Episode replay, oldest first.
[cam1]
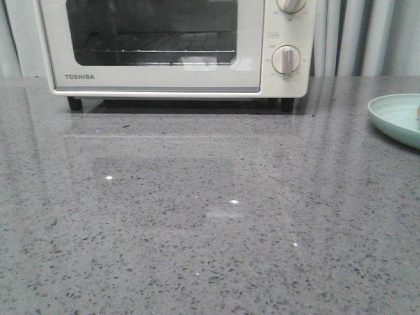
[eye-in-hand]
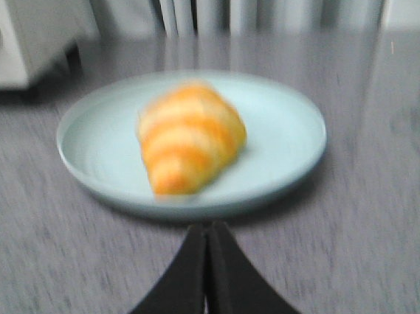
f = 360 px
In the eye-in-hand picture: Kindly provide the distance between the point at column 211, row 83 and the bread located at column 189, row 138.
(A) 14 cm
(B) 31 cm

(A) 14 cm

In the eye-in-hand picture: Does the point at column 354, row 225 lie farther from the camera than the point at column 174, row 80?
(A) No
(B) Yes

(A) No

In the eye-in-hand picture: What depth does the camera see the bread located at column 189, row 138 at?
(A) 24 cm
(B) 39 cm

(A) 24 cm

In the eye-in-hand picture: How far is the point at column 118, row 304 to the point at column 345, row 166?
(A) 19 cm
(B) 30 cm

(A) 19 cm

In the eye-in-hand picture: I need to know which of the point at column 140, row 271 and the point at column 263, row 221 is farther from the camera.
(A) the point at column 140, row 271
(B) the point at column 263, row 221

(B) the point at column 263, row 221

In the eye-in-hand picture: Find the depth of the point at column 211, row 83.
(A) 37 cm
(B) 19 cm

(A) 37 cm

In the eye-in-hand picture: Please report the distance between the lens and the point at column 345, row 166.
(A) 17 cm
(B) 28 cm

(B) 28 cm

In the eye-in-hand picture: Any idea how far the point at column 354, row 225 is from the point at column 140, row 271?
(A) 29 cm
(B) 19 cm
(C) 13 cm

(C) 13 cm

